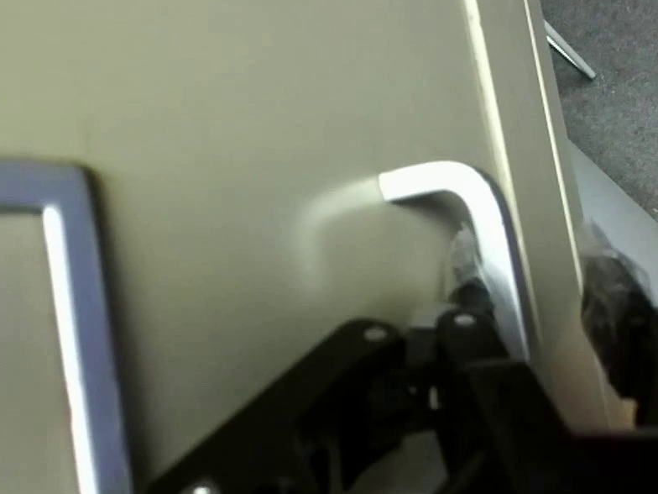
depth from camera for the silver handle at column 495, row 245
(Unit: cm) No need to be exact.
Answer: 15
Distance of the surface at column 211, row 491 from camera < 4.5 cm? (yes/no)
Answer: no
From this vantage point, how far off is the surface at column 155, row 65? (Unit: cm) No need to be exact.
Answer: 12
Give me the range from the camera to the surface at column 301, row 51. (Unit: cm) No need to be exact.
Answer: 15
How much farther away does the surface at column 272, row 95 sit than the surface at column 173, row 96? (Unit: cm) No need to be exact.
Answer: 2
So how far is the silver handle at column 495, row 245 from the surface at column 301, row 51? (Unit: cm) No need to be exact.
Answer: 7
